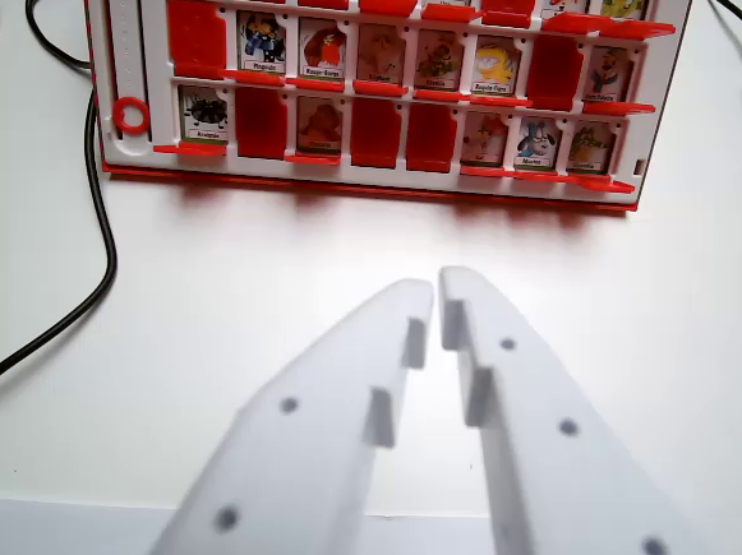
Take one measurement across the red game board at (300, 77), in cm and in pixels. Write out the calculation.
Real size ≈ 30.6 cm
Edges: (95, 77), (671, 77)
Size in the image = 671 − 95 = 576 px
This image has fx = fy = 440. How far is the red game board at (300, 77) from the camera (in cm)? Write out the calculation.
Depth = focal length × real size / size in the image = 440 × 30.6 / 576 = 23.4 cm
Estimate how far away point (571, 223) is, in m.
0.267
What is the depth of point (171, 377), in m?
0.207
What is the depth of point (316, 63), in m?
0.238
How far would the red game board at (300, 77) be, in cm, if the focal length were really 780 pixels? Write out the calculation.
Depth = focal length × real size / size in the image = 780 × 30.6 / 576 = 41.4 cm
